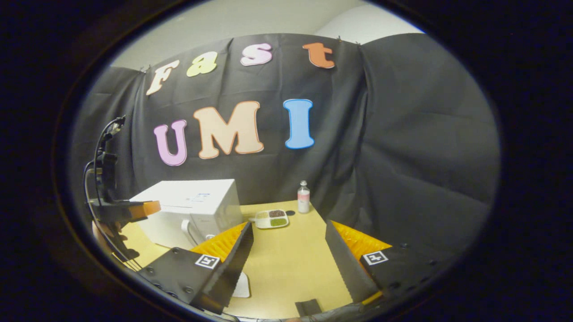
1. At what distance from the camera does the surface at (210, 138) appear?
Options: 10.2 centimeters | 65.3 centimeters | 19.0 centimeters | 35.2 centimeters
65.3 centimeters
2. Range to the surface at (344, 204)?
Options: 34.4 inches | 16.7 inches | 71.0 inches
34.4 inches
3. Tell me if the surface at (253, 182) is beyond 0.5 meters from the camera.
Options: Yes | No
Yes
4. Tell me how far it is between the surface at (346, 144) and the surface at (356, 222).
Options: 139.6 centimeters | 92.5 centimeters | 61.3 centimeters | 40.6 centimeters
61.3 centimeters
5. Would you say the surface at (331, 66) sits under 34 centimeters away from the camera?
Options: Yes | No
No
